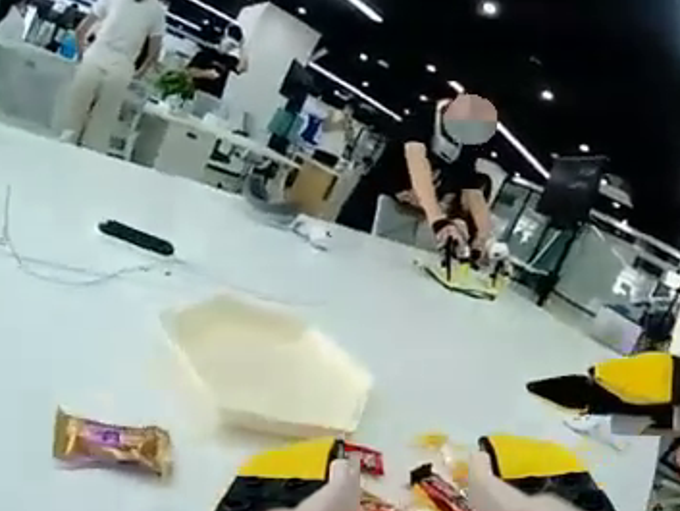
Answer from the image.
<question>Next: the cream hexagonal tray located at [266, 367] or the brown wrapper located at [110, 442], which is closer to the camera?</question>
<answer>brown wrapper</answer>
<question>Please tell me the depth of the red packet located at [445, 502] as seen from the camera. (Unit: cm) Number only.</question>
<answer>28.8</answer>
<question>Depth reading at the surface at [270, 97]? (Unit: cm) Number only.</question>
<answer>525.0</answer>
